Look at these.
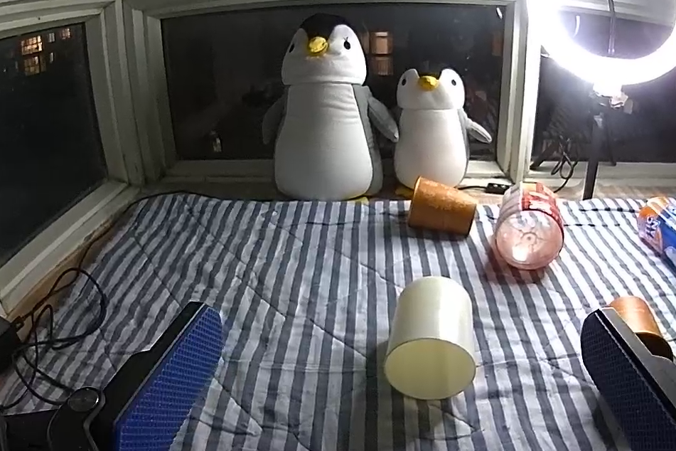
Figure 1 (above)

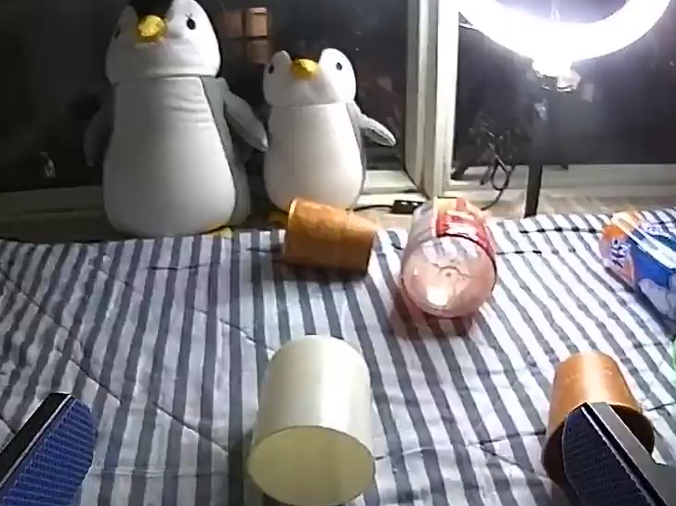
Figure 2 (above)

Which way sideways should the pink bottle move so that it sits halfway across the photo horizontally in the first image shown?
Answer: left
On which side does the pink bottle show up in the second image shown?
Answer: right
